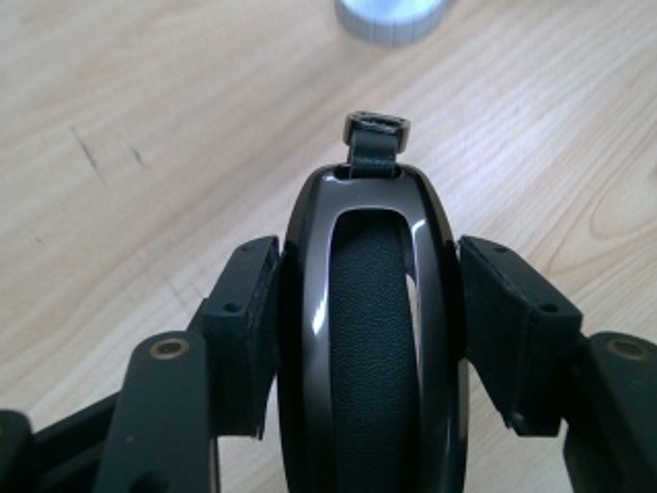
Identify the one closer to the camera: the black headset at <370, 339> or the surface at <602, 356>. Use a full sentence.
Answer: Of the black headset at <370, 339> and the surface at <602, 356>, the shallower in depth is the surface at <602, 356>.
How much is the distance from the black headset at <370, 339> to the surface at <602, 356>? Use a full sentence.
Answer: The straight-line distance between the black headset at <370, 339> and the surface at <602, 356> is 1.6 in.
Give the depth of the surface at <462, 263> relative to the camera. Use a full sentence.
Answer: In this image, the depth of the surface at <462, 263> is roughly 4.0 in.
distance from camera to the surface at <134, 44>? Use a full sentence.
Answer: Along the camera's viewing axis, the surface at <134, 44> is 9.6 in out.
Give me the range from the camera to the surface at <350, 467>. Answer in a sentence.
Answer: The camera's distance to the surface at <350, 467> comes out to 3.4 in.
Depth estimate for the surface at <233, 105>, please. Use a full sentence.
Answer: The distance between the lens and the surface at <233, 105> is 9.1 in.
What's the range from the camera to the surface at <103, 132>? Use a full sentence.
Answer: Relative to the camera, the surface at <103, 132> sits at a depth of 9.1 in.
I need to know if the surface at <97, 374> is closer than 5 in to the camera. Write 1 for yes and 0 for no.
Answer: 0
